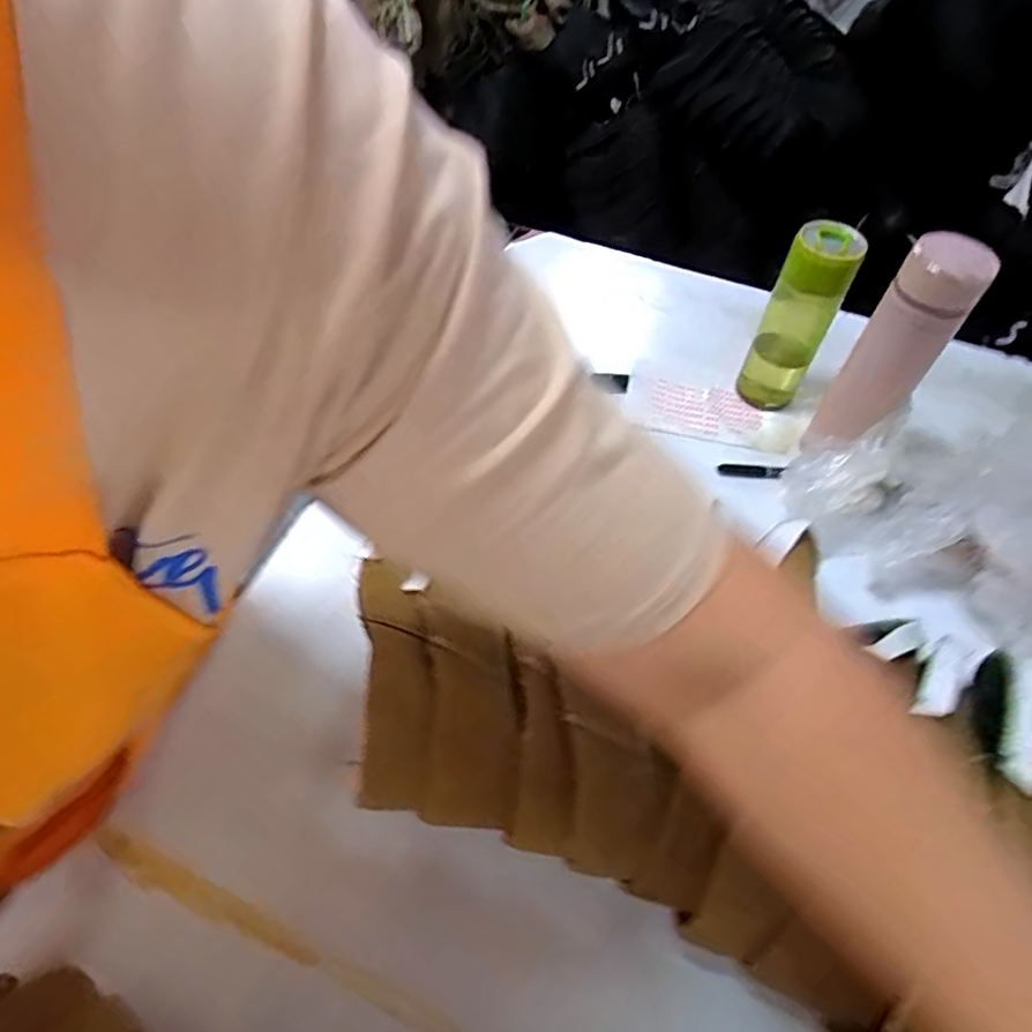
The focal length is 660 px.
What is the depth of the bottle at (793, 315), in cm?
69.1
